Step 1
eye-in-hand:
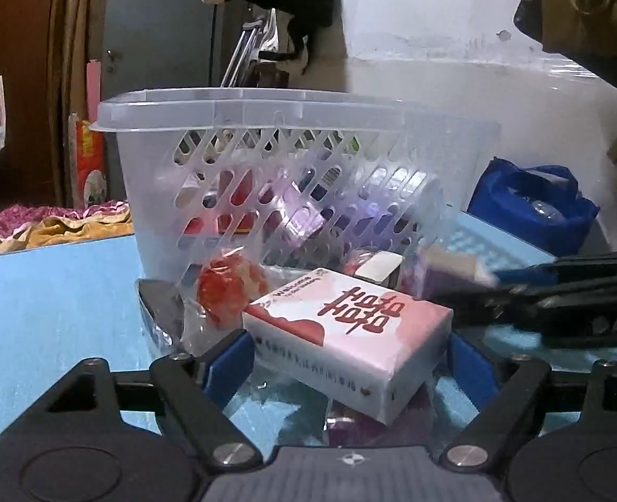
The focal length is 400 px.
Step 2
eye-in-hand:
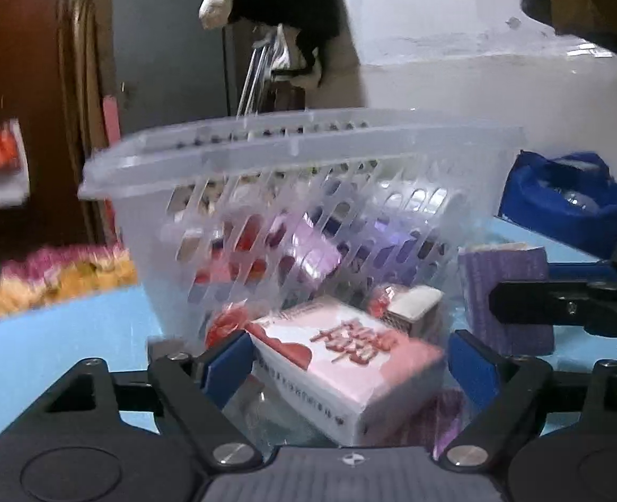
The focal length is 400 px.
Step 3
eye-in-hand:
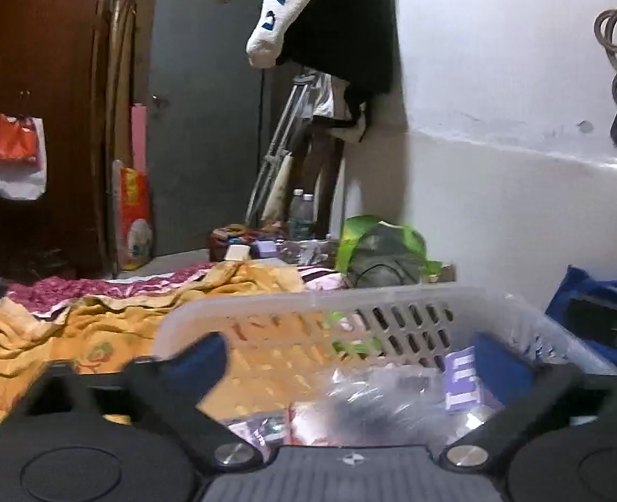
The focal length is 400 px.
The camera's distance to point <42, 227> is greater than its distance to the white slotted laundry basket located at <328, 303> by 61 inches.
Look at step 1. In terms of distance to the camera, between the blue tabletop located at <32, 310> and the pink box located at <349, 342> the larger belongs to the blue tabletop.
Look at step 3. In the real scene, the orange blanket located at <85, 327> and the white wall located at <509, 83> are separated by 47 inches, point to point.
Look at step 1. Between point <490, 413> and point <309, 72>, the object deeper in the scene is point <309, 72>.
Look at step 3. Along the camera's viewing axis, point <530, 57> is 28 inches out.
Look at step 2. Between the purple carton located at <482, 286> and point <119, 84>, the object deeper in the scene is point <119, 84>.
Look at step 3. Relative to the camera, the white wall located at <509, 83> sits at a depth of 31 inches.
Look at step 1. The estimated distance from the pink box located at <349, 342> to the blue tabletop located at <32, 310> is 9 inches.
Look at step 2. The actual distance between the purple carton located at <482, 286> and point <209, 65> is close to 107 inches.
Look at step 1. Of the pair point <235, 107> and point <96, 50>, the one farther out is point <96, 50>.
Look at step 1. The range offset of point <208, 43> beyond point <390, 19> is 55 inches.
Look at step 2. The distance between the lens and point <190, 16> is 87 inches.
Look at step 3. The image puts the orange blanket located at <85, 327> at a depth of 34 inches.
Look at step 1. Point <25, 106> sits 65 inches from the camera.
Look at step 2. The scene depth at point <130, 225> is 8 inches.
